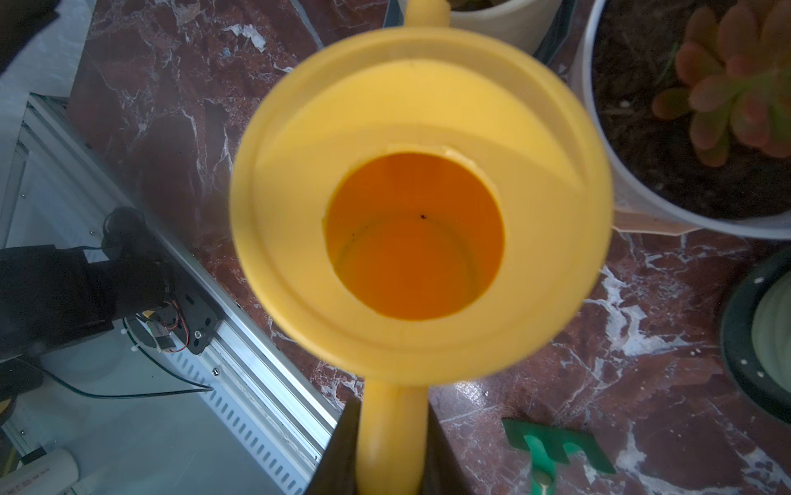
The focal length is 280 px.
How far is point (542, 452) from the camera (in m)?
0.23
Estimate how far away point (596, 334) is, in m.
0.23
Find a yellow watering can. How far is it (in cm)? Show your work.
Position in the image: (394, 147)
Endpoints: (299, 342), (543, 66)
Size in the image = sqrt((543 - 299)^2 + (342 - 66)^2) = 368 px
Real size ≈ 8.7 cm
Depth = focal length * real size / size in the image = 280 * 8.7 / 368 = 6.6 cm
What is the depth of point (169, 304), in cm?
34.5
